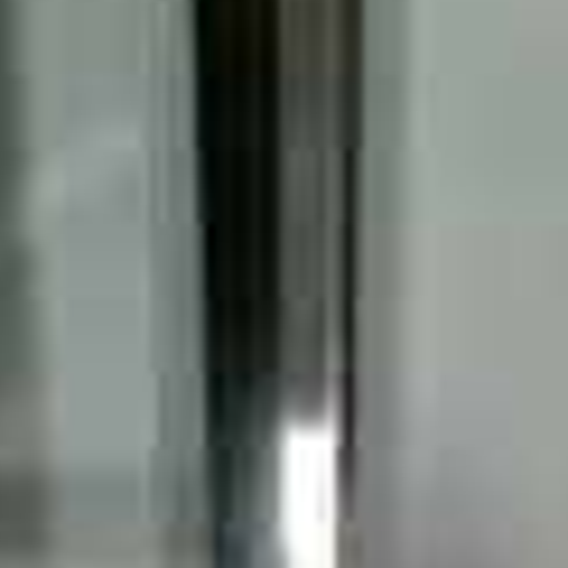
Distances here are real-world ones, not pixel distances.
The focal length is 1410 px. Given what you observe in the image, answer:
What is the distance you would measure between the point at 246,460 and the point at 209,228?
54mm

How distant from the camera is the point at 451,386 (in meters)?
0.349

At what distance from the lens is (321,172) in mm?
274

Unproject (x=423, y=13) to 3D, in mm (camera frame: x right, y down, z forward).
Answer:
(31, -61, 312)

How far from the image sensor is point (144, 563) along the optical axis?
14.05 inches

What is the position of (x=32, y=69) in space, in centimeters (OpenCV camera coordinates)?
(-5.5, -4.7, 31.4)

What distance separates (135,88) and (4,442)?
96 millimetres

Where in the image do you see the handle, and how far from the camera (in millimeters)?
(265, 190), 278 millimeters

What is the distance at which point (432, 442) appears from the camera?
1.164 ft

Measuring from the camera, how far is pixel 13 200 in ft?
1.070

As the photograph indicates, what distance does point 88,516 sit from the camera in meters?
0.355

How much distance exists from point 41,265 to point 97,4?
0.064 metres

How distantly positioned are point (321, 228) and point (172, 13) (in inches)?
2.40

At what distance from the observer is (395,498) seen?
1.181 ft

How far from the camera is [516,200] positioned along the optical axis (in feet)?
1.079
